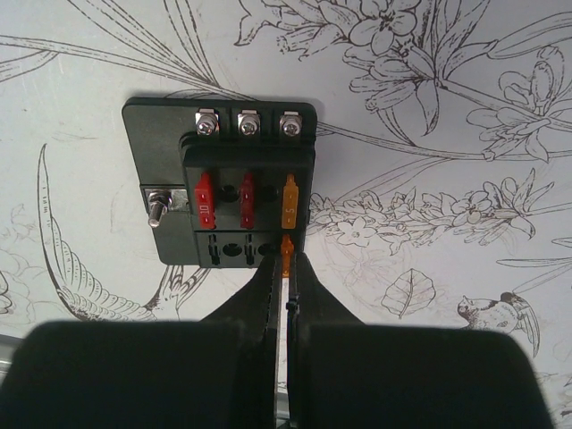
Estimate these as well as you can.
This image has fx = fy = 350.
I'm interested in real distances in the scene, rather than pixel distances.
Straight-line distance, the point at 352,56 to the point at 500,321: 215 mm.
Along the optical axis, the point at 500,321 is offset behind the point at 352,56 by 121 mm.
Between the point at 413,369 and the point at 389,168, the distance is 129 mm.
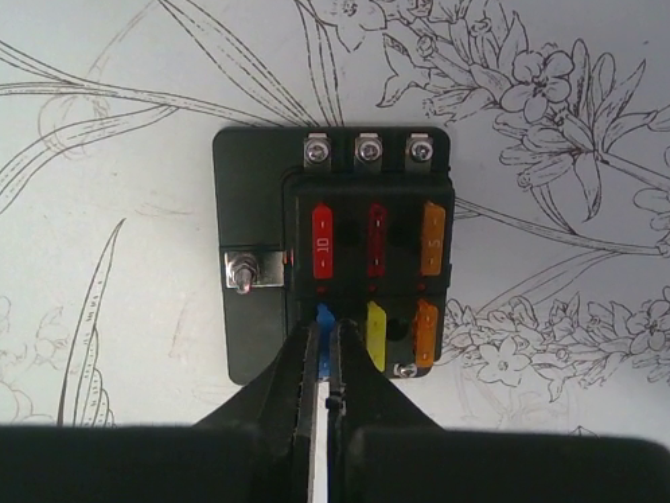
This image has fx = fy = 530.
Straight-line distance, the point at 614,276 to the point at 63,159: 184 mm.
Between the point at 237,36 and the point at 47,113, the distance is 58 mm.
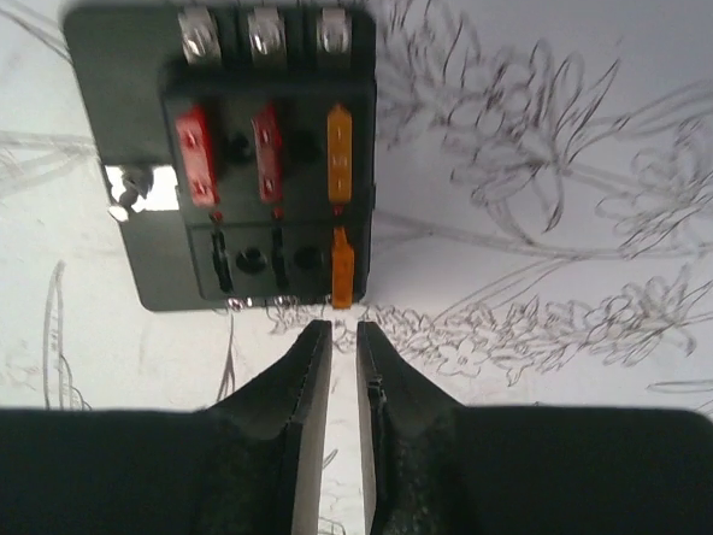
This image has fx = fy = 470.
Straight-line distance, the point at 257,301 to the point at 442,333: 72 mm.
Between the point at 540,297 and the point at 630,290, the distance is 34 mm.
